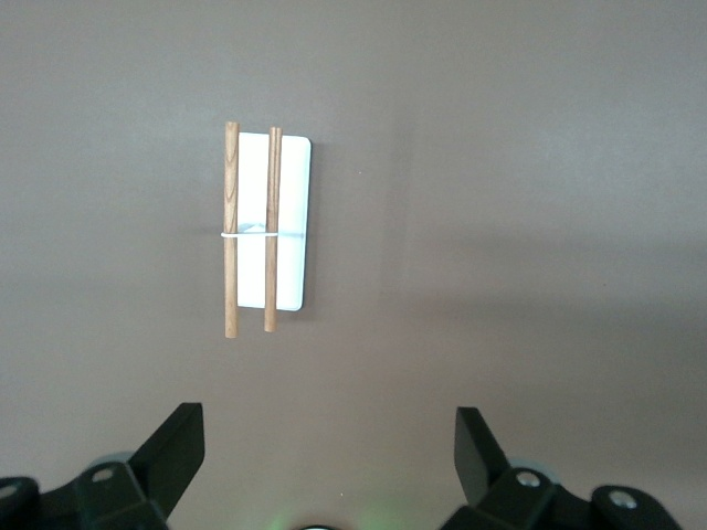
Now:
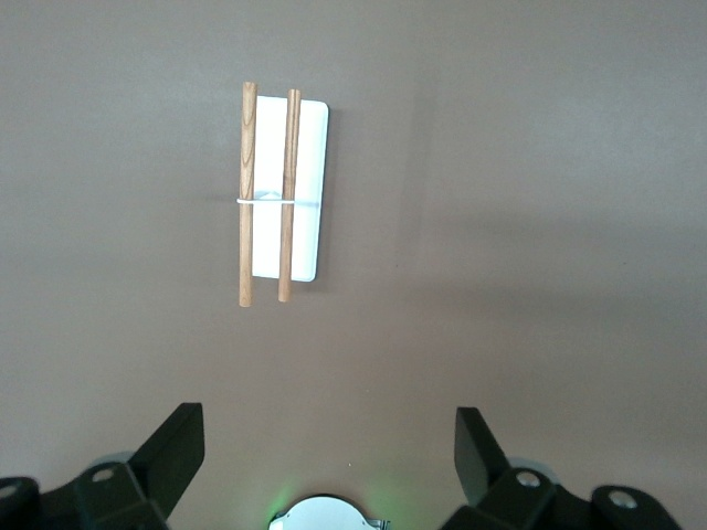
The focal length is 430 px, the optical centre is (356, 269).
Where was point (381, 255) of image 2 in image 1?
[366, 283]
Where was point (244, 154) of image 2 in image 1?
[227, 189]
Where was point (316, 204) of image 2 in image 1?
[301, 235]
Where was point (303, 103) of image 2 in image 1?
[285, 139]
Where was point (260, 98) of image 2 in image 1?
[243, 136]
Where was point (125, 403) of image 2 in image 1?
[114, 438]
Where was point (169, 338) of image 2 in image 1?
[158, 370]
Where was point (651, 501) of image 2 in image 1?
on the gripper
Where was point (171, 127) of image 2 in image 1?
[159, 164]
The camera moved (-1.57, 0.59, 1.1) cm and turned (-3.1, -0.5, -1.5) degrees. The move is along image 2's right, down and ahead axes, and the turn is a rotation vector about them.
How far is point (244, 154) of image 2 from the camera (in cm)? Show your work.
Match in image 1: (227, 189)
Lens distortion: small
Without the rotation = (227, 189) rotated by (3.1, 0.5, 1.5) degrees = (232, 162)
Parallax in x = 232 - 244 = -12 px
Pixels from centre = 232 - 356 = -124 px
Depth = (focal length × move right - pixels from centre × move ahead) / parallax = (430 × (-1.57) - (-124) × 1.1) / (-12) = (-675.1 - (-136.4)) / (-12) = -538.7 / (-12) = 44.9 cm
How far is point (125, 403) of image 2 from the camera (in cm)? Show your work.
Match in image 1: (114, 438)
Lens distortion: small
Without the rotation = (114, 438) rotated by (3.1, 0.5, 1.5) degrees = (120, 405)
Parallax in x = 120 - 125 = -5 px, too small to triangulate
Depth ≈ 67.3 cm
